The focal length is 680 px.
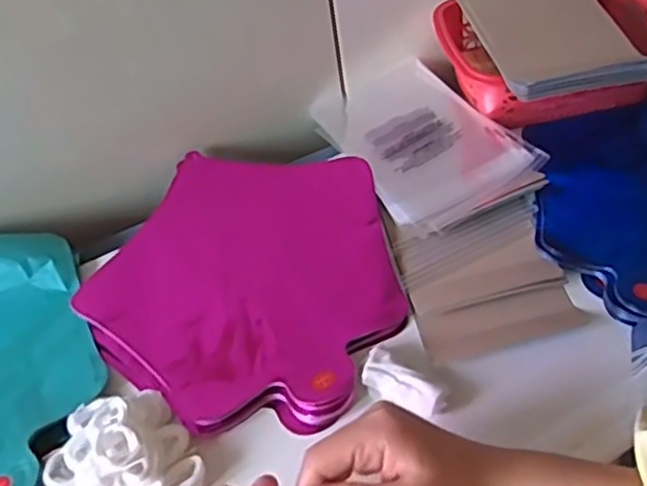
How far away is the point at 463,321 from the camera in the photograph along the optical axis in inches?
19.57

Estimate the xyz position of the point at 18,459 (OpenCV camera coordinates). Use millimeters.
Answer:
(-179, 126, 467)

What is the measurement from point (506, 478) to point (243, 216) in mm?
311

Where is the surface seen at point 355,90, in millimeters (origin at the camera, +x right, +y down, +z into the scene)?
(35, -162, 709)

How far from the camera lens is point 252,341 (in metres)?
0.496

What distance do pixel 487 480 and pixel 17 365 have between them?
33.4 centimetres

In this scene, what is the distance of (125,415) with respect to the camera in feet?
1.516

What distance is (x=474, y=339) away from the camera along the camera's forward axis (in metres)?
0.489

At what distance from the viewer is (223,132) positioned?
27.77 inches

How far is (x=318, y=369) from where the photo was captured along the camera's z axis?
1.557 feet

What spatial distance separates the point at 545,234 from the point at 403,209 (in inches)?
4.57

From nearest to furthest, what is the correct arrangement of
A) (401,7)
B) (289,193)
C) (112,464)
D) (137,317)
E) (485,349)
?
(112,464)
(485,349)
(137,317)
(289,193)
(401,7)

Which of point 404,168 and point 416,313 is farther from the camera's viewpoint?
point 404,168

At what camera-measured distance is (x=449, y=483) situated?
340 millimetres

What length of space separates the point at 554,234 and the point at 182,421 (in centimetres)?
29.8

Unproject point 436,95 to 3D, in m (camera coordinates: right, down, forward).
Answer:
(0.111, -0.143, 0.645)

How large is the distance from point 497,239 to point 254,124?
0.297 metres

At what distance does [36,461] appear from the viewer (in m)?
0.464

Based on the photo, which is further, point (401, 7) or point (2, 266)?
point (401, 7)

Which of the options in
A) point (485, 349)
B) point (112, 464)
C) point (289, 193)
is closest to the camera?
point (112, 464)

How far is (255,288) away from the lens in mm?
535

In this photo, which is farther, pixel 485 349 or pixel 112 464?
pixel 485 349

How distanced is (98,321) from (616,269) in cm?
38.3
